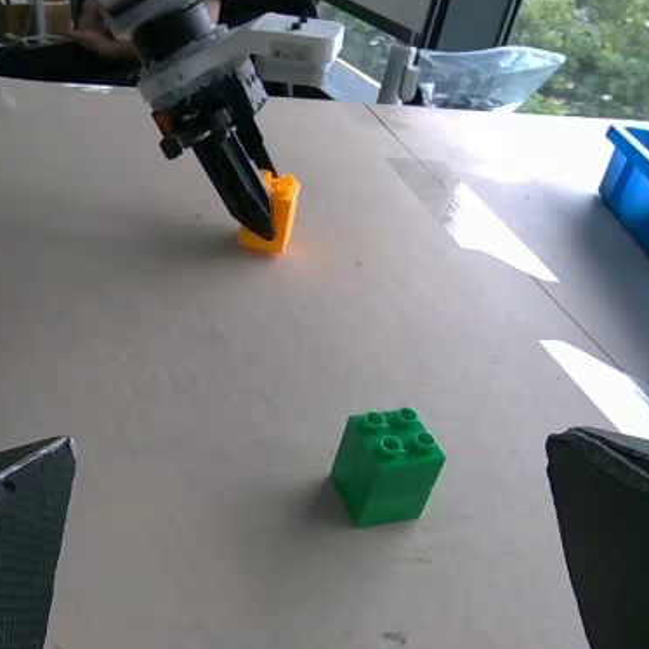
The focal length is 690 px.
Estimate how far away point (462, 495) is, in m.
0.294
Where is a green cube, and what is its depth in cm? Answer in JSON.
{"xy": [387, 465], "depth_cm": 25.5}
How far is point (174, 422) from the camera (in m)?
0.305
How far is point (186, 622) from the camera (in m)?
0.233
